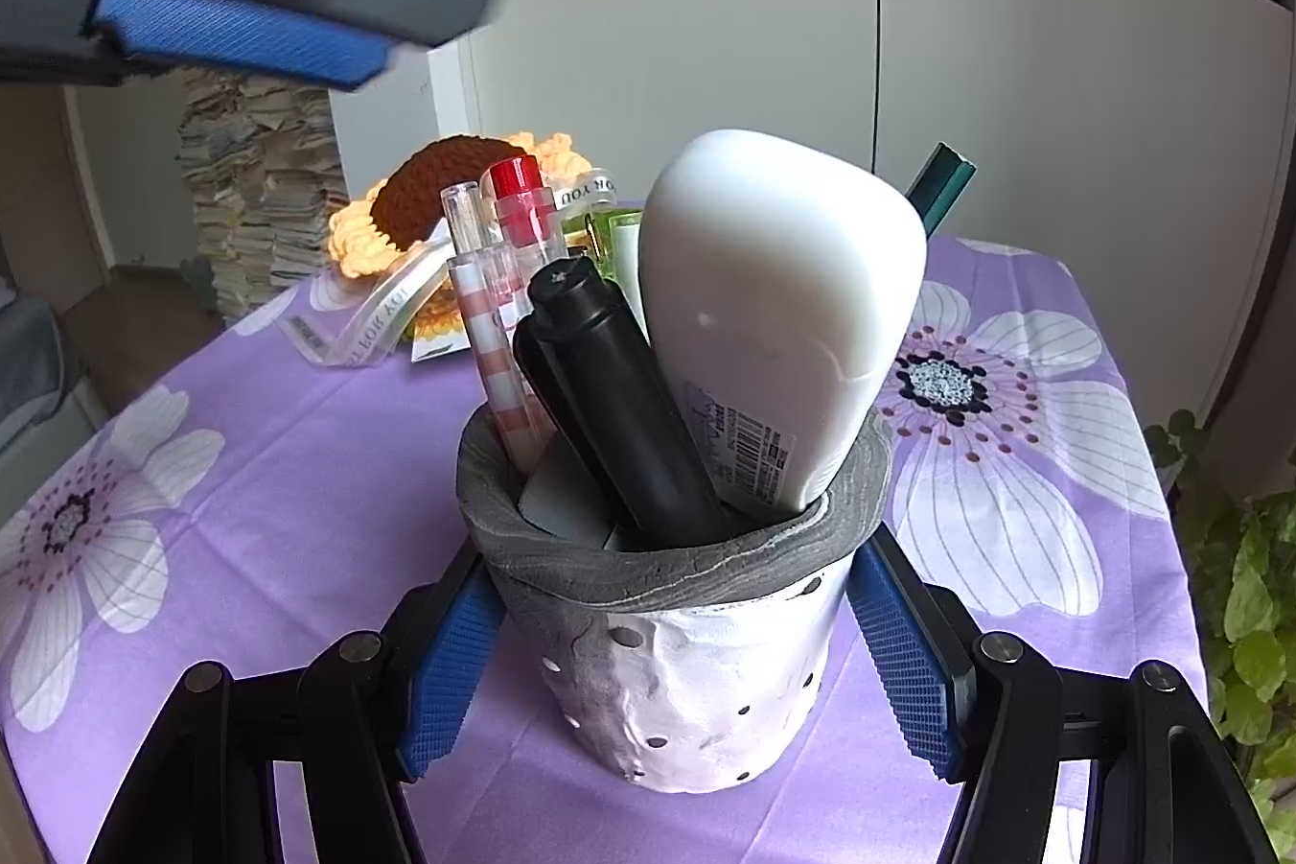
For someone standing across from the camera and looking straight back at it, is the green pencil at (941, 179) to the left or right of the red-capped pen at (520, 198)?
left
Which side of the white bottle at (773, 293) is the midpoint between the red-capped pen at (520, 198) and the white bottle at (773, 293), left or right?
left
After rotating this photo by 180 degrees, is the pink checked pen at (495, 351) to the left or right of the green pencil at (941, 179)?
right
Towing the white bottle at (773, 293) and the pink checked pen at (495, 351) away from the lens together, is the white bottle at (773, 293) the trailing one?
yes
